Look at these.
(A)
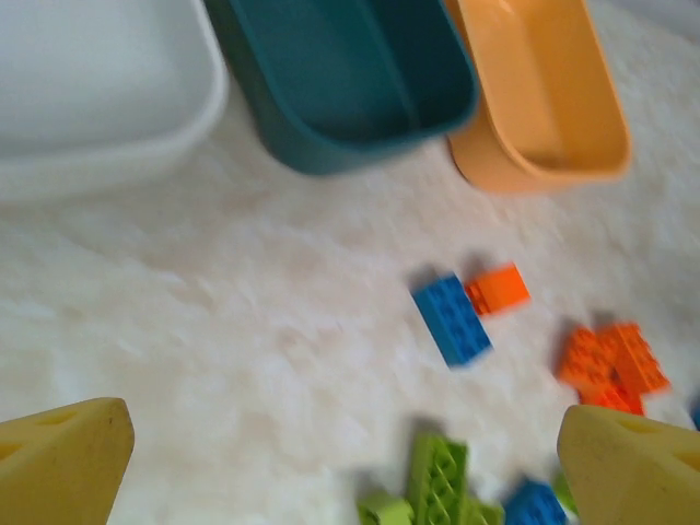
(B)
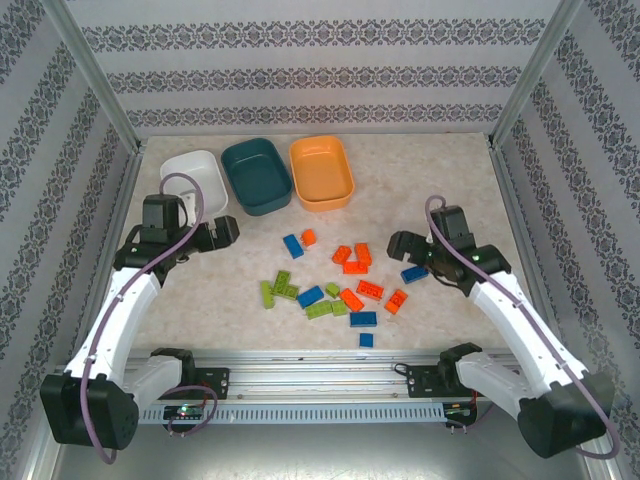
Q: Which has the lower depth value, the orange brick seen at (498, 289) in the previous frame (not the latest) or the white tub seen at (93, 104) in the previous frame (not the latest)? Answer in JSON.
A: {"result": "white tub"}
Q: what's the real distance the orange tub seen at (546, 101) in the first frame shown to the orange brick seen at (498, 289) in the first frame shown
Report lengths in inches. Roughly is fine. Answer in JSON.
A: {"result_in": 9}
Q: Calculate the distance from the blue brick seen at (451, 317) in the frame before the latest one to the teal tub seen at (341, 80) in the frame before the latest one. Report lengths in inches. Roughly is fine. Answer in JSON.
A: {"result_in": 8}
